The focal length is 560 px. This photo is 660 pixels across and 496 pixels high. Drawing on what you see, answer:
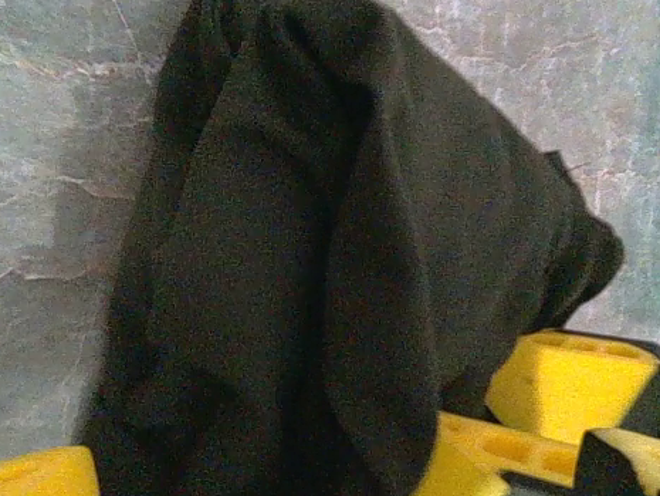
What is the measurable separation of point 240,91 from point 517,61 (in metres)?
0.16

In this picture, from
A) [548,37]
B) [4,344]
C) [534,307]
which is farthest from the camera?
[548,37]

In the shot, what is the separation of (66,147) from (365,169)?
0.07 meters

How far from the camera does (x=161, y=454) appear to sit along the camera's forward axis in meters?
0.12

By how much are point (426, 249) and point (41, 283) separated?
81 millimetres

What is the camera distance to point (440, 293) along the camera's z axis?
0.390 ft

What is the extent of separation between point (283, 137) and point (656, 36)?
292 millimetres

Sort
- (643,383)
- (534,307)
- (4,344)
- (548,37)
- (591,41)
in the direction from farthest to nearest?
(591,41) > (548,37) > (643,383) > (534,307) > (4,344)

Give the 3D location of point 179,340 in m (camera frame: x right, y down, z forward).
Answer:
(-0.027, 0.017, 0.100)

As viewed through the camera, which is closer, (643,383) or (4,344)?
(4,344)

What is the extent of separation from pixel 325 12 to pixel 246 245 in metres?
0.04

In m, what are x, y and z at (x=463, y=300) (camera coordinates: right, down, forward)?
(0.030, 0.012, 0.126)

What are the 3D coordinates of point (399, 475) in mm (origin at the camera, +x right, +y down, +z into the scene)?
(12, 39, 95)

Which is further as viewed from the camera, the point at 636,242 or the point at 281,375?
the point at 636,242

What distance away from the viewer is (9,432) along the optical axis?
11.6cm

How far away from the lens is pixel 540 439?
0.439 feet

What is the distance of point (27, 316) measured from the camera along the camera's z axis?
11.6 centimetres

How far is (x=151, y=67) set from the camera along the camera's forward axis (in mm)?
127

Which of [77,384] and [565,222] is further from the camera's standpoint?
[565,222]

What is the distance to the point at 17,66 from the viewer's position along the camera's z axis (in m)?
0.11

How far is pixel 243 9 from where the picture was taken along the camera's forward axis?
116 mm

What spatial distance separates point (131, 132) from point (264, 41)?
49 mm

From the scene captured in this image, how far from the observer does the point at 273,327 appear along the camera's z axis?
0.322 feet
